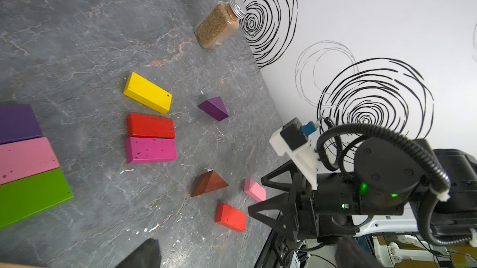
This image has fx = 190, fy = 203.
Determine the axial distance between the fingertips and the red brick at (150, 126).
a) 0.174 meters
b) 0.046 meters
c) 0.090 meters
a
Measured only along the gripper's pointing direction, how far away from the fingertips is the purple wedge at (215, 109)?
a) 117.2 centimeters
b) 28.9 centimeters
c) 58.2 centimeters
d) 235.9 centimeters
b
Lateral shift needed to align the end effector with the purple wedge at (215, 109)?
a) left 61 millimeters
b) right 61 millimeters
a
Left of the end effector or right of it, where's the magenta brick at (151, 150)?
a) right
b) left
b
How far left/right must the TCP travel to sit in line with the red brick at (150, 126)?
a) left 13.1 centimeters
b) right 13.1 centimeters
a
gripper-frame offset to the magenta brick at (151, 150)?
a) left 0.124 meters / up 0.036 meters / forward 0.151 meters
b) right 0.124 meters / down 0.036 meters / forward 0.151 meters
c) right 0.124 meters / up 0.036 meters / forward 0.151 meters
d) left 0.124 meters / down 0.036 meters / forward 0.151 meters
d
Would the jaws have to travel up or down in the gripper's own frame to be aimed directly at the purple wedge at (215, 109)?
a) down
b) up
a
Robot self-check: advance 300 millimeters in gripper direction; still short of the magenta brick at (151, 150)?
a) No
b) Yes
a
